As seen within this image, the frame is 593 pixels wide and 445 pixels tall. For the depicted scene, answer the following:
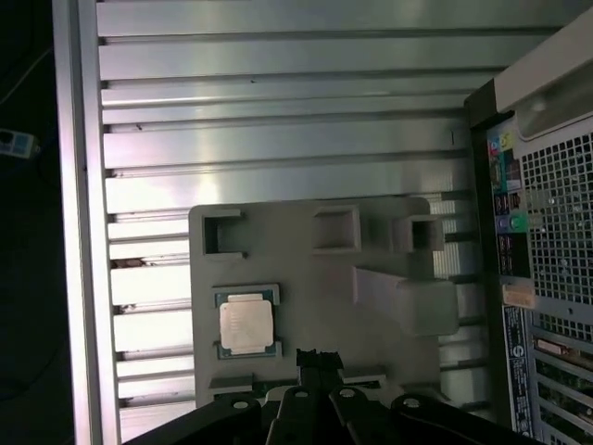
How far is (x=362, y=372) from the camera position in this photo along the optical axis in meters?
0.310

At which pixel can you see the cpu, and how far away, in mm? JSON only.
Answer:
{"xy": [246, 324], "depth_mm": 303}

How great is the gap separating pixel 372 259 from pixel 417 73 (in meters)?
0.184

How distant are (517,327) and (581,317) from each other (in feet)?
0.283

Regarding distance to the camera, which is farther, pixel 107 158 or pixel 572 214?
pixel 107 158

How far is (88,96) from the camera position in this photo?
319 millimetres

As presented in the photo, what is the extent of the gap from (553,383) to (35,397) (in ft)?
4.229

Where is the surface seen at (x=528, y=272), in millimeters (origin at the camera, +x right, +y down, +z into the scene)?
(186, 36, 290)

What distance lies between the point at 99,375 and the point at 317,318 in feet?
0.633

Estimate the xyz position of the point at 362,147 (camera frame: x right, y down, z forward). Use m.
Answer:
(0.061, -0.073, 0.339)

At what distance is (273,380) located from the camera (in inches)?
12.46

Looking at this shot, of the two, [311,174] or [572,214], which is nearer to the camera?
[572,214]

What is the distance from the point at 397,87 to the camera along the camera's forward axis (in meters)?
0.345

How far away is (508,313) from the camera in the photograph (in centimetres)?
32.5

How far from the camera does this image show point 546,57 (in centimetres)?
24.0

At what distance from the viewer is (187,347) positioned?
318 millimetres

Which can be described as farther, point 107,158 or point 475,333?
point 475,333

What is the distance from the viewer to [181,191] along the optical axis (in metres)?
0.323
